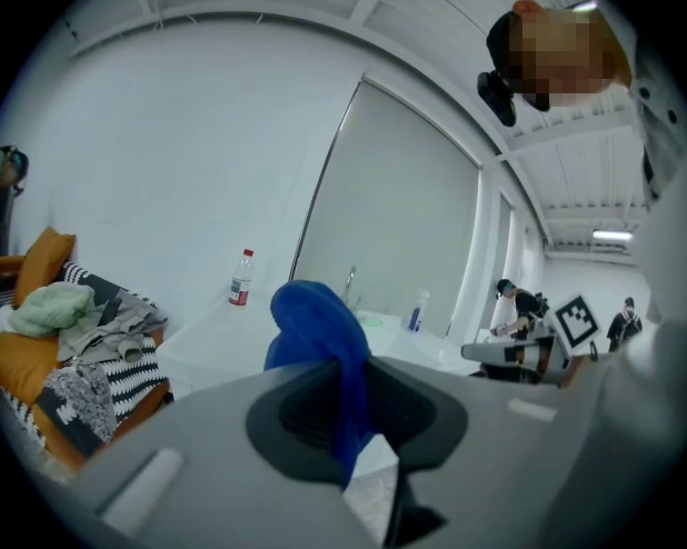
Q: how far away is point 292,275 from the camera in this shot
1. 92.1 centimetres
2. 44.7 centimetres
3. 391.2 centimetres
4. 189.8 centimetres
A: 1.
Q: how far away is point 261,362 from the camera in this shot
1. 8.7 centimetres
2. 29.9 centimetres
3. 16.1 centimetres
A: 2.
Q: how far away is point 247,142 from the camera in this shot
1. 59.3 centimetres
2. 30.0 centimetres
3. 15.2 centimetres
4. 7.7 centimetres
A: 1.
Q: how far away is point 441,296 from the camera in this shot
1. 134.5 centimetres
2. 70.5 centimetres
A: 1.
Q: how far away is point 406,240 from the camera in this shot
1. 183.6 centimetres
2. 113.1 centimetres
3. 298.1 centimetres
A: 2.
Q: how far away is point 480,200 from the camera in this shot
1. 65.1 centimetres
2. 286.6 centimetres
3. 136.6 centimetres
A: 3.
